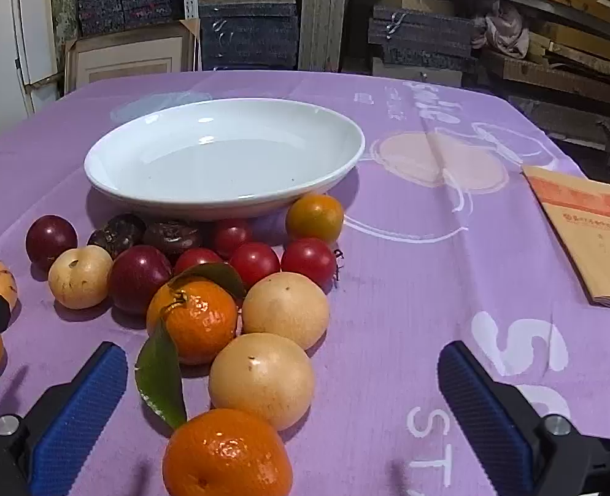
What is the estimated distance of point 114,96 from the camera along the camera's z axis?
1.999ft

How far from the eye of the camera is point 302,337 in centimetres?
18.3

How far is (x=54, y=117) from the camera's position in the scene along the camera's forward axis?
21.33 inches

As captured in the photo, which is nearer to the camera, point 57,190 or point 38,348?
point 38,348

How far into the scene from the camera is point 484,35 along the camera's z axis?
4.063 ft

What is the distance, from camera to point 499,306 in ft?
0.739

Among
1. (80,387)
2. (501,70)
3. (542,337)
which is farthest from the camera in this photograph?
(501,70)

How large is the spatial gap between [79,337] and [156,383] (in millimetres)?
85

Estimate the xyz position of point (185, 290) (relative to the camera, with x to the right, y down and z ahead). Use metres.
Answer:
(-0.058, 0.021, 0.175)

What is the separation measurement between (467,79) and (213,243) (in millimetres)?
1445

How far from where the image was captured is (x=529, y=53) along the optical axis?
115.7 cm

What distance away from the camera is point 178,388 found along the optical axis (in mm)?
145

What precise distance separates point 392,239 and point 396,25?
126.6 centimetres

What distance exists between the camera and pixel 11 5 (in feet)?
3.043

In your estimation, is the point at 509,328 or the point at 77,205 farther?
the point at 77,205

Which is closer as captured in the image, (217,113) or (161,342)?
(161,342)

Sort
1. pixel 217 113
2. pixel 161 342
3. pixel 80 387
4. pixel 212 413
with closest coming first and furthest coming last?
pixel 80 387, pixel 212 413, pixel 161 342, pixel 217 113

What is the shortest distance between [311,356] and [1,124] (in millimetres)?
1616

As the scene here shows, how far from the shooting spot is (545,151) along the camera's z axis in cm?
46.2

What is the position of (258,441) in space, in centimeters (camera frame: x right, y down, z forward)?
(-1.5, 6.7, 11.8)

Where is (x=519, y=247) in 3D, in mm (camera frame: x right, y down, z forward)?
(178, 0, 277)

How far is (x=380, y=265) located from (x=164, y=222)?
0.495ft

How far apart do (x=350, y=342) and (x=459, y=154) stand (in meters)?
0.311
